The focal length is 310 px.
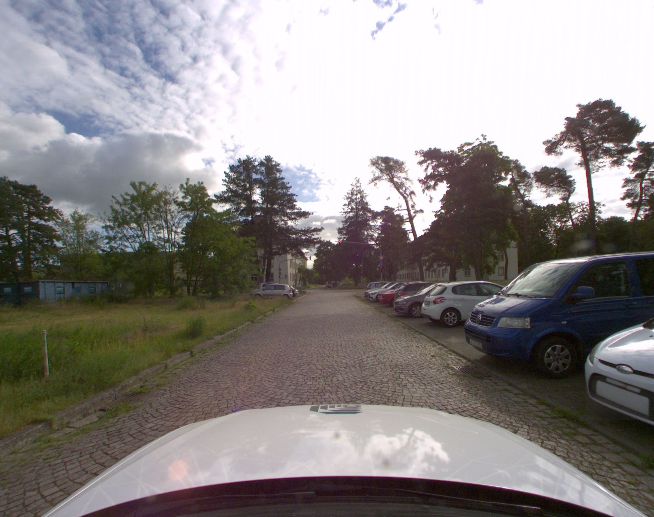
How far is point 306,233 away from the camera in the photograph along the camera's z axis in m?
50.2

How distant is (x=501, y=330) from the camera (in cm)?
509

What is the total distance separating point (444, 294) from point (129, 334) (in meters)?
9.49

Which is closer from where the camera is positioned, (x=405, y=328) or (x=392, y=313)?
(x=405, y=328)

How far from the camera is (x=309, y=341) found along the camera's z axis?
25.8ft

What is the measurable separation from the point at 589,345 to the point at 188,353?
729cm

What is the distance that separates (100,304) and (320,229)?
33.3 metres

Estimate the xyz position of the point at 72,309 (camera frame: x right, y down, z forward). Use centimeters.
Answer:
(-1502, 300, 1866)

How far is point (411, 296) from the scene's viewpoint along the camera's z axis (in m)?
13.3

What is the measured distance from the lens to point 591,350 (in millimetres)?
3602

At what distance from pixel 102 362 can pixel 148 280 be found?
71.1ft

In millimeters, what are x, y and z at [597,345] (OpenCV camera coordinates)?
(3536, 1118, 3978)

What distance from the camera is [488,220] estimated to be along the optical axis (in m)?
26.2

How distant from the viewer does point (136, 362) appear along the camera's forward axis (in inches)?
222

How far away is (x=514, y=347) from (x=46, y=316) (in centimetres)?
2021

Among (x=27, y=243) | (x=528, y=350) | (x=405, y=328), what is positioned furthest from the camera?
(x=27, y=243)

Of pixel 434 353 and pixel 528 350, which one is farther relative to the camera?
pixel 434 353

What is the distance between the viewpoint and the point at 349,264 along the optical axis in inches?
2838

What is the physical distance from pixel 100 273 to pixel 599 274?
64.2 meters

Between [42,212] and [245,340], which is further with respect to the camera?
[42,212]

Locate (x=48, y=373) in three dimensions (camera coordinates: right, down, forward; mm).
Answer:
(-4317, 1767, 4819)

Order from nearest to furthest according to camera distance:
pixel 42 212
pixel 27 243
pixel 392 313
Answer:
1. pixel 392 313
2. pixel 27 243
3. pixel 42 212

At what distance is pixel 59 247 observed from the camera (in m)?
49.8
